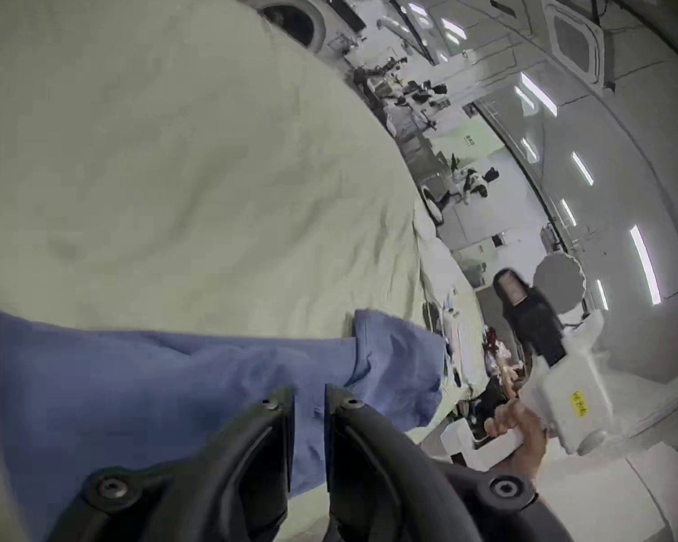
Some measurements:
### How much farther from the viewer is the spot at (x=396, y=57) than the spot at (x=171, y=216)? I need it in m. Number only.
4.870

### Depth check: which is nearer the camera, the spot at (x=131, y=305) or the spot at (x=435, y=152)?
spot at (x=131, y=305)

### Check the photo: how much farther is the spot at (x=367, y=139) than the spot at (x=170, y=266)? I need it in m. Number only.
0.531

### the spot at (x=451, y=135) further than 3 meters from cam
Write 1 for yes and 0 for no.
1

